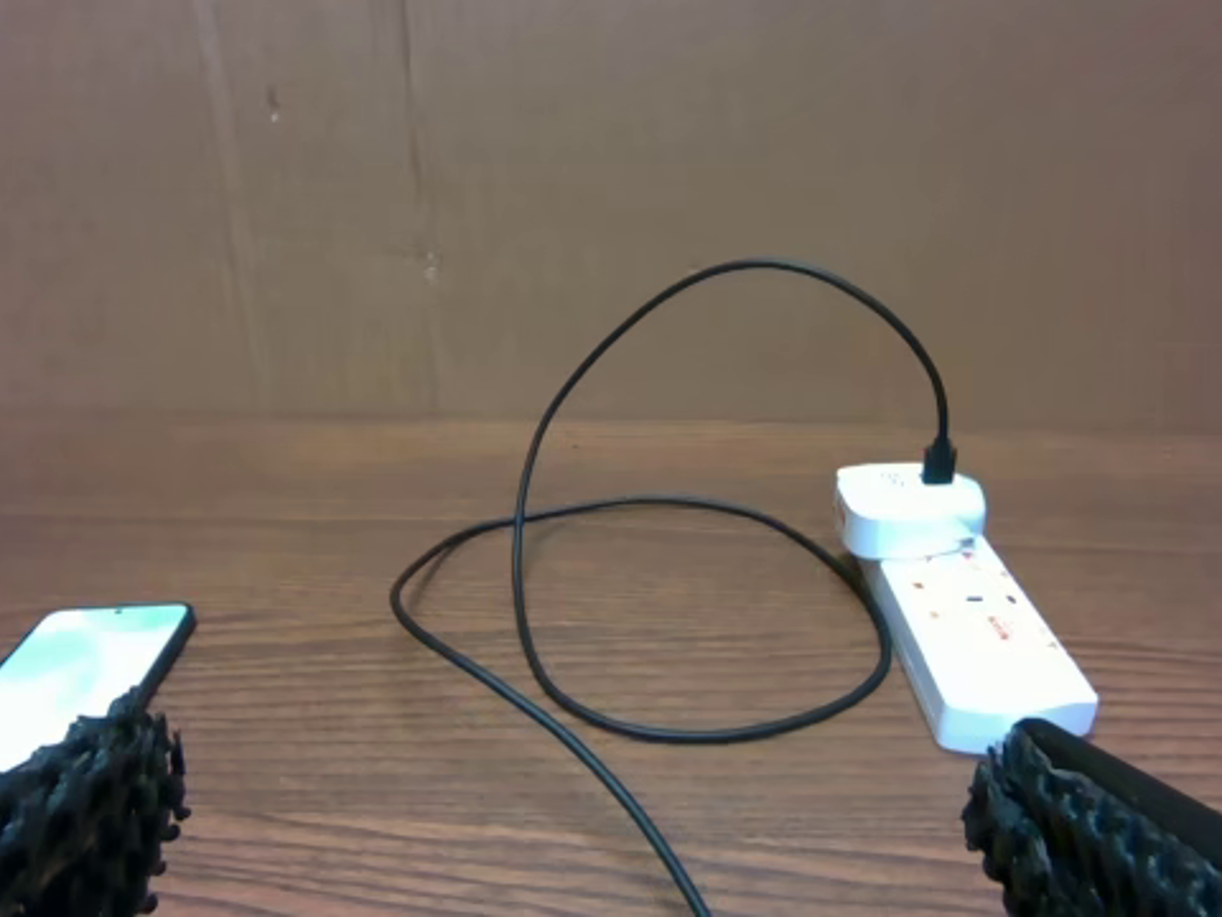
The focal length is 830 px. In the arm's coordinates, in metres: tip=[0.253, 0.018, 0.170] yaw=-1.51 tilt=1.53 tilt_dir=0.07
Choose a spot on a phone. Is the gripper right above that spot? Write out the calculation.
Phone: pixel (100, 650)
Going straight down, the gripper lands: below the picture
Gap right in the picture ≈ -0.238 m
Gap up in the picture ≈ 0.229 m
Picture right, in the arm's axes = (cos(yaw), sin(yaw)) = (cos(-1.51), sin(-1.51)) = (0.061, -0.998)
Picture up, in the arm's axes = (-sin(yaw), cos(yaw)) = (0.998, 0.061)
Move = gap right × picture right + gap up × picture up = -0.238 × (0.061, -0.998) + 0.229 × (0.998, 0.061) = (0.214, 0.251) m
New position = tip + move = (0.253, 0.018) + (0.214, 0.251) = (0.467, 0.269) m
Distance to move = √(0.214² + 0.251²) = 0.330 m
Lined up (within 0.02 m)? 0.330 ≥ 0.02, so no
